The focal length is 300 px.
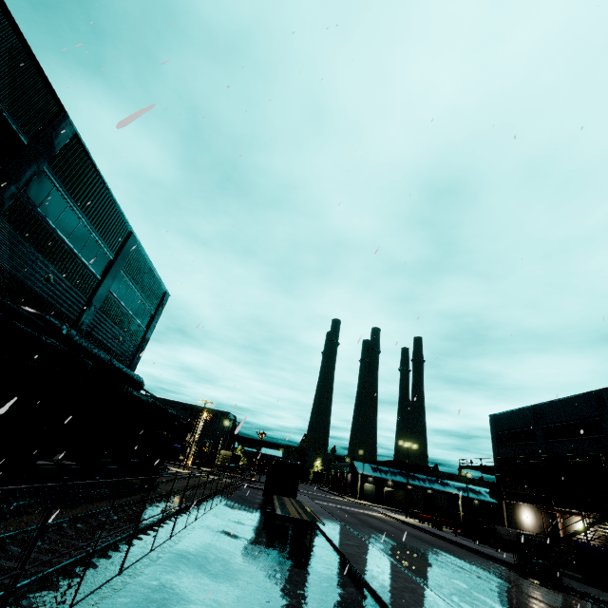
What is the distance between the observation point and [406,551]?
1941cm

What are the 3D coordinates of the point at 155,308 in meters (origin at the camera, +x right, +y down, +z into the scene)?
(-13.08, 0.38, 26.75)

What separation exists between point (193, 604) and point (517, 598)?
15.3 meters

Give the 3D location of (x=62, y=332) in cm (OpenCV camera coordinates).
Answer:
(-1154, 134, 1452)

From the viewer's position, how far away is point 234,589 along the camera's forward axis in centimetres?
880

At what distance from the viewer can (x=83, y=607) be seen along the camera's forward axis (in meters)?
5.69

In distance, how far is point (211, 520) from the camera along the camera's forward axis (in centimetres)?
1584

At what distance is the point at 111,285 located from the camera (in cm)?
1975

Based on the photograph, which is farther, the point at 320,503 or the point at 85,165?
the point at 320,503

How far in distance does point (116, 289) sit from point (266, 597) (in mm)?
19391

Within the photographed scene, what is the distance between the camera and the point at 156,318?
2689 cm

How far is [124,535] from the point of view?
9211 mm

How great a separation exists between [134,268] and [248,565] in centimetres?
1952

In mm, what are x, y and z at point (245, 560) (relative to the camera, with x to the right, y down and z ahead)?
(-2222, 9738, 11562)

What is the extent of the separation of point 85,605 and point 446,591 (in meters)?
13.4

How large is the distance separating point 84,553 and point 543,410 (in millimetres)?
43559

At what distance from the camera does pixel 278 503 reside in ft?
55.5

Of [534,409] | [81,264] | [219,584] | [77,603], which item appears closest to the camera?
[77,603]

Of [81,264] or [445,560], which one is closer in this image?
[81,264]

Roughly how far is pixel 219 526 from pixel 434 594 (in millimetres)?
9988

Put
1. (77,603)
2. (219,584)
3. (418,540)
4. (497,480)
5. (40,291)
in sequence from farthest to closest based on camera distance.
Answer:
(497,480)
(418,540)
(40,291)
(219,584)
(77,603)

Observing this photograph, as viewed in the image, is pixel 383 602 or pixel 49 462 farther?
pixel 49 462

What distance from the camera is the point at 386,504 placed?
73.2 metres
